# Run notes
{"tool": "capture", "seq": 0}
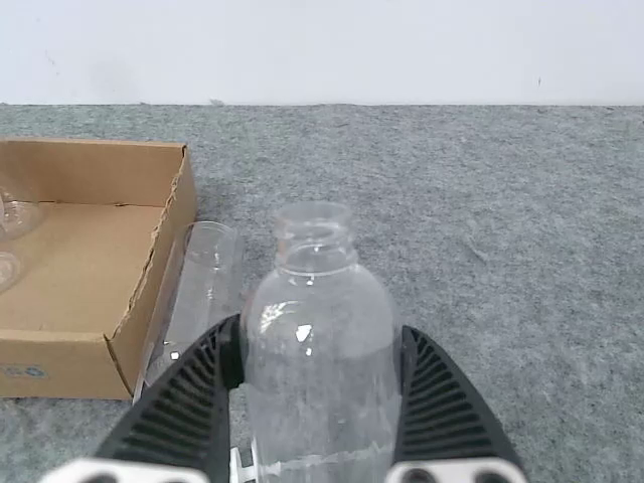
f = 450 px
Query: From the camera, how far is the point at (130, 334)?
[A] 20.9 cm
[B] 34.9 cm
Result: A
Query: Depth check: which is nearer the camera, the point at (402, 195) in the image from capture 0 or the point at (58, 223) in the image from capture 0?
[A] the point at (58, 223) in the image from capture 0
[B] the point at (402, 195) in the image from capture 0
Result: A
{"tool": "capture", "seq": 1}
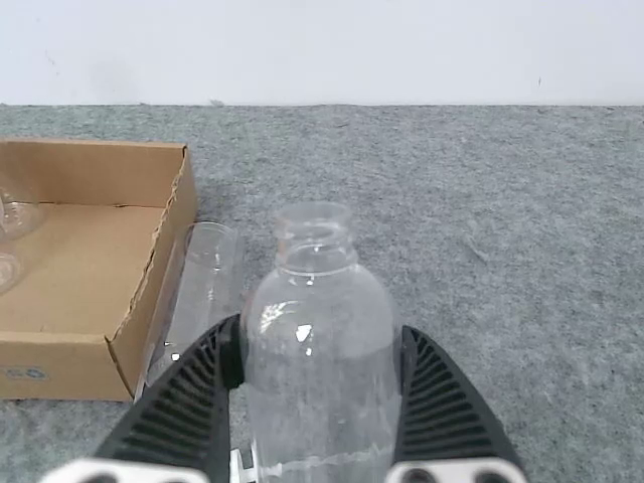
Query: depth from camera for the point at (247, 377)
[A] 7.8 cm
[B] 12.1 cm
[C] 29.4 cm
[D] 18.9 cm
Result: B
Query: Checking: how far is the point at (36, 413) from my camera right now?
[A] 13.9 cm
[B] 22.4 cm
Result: B
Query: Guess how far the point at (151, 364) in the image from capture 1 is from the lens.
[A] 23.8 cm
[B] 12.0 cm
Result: A
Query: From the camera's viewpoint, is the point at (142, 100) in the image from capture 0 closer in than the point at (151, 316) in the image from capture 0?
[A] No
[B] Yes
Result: A
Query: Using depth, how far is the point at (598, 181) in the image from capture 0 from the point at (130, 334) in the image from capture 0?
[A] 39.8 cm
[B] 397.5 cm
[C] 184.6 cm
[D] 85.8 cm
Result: A
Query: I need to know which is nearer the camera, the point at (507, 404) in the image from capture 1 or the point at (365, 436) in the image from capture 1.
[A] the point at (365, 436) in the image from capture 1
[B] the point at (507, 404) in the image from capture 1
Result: A
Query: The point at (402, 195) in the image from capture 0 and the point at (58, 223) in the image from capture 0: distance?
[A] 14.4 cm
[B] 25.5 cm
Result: B
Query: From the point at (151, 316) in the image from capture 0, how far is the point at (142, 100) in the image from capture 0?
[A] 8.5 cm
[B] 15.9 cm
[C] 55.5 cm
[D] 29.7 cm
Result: D
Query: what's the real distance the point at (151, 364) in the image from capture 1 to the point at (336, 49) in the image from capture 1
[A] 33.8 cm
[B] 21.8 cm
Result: A
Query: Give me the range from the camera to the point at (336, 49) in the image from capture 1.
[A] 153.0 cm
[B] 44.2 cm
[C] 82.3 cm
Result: B
